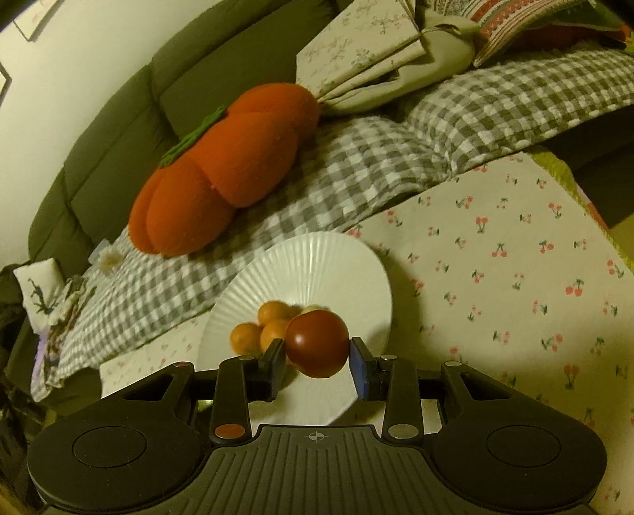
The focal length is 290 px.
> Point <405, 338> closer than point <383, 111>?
Yes
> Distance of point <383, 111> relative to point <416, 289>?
36.3 centimetres
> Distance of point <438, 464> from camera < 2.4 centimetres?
No
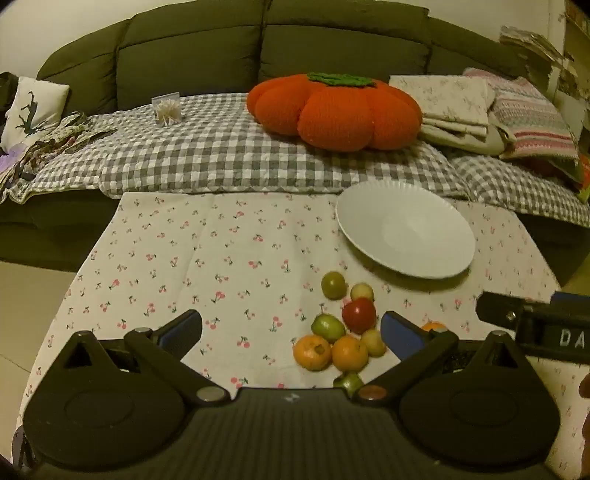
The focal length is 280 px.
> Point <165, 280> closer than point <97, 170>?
Yes
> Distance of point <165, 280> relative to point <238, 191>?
20.0 centimetres
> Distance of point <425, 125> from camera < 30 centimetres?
No
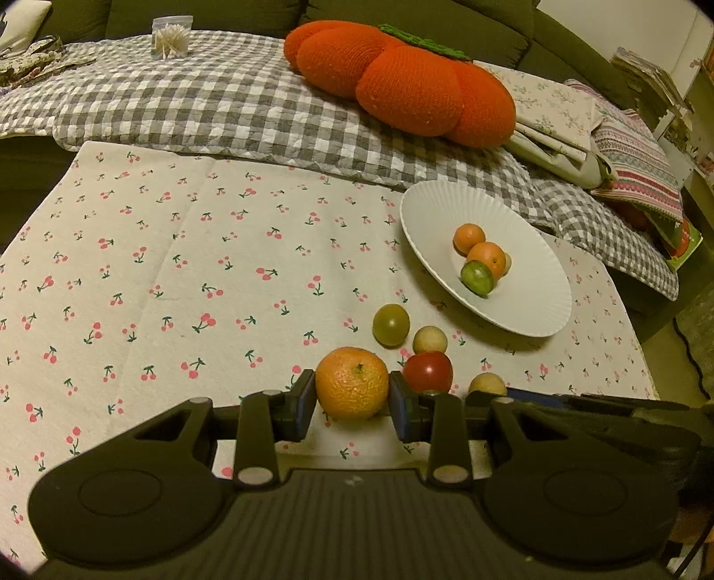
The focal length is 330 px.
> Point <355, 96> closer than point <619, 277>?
Yes
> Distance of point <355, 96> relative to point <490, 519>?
41.3 centimetres
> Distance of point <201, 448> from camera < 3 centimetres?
No
